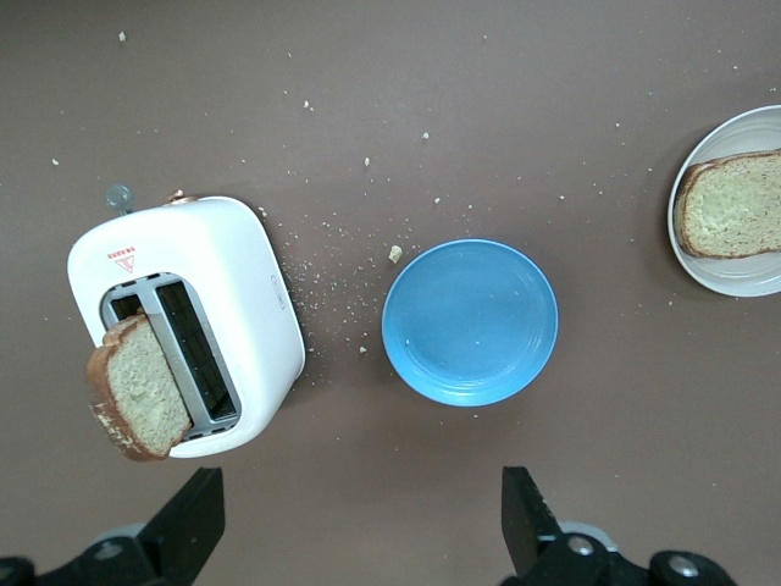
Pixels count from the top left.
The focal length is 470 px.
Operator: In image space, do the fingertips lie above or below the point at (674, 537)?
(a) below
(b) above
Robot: (b) above
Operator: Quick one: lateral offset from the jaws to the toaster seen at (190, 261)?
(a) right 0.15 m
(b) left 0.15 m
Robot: (b) left 0.15 m
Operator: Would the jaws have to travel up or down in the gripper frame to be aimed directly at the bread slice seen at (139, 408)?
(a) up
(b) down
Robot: (b) down
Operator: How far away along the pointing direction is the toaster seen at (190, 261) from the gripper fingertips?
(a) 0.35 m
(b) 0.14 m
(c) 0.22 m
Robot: (c) 0.22 m
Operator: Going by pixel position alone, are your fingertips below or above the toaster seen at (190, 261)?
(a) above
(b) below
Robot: (b) below
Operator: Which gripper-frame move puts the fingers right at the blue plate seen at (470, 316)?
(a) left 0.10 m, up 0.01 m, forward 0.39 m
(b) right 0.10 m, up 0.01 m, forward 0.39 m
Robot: (b) right 0.10 m, up 0.01 m, forward 0.39 m
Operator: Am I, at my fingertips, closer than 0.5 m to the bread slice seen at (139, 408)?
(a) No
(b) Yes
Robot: (b) Yes
